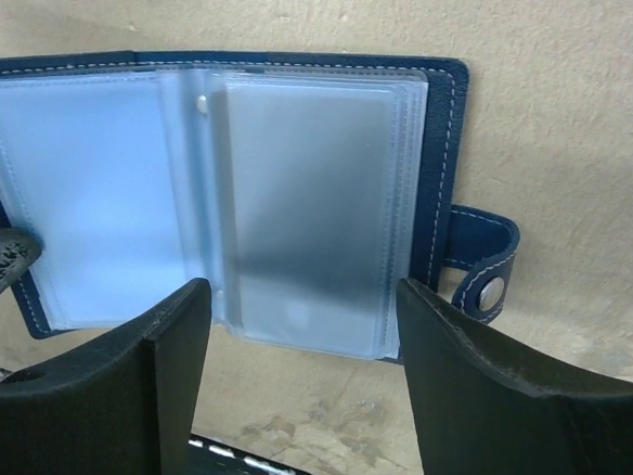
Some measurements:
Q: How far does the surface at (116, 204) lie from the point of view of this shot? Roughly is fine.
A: 16 centimetres
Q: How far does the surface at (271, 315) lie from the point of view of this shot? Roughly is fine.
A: 17 centimetres
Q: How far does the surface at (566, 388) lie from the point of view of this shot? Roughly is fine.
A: 7 centimetres
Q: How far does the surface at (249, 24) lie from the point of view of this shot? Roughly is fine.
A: 14 centimetres
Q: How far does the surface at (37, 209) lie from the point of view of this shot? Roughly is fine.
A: 15 centimetres
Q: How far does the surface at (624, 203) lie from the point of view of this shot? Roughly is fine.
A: 13 centimetres
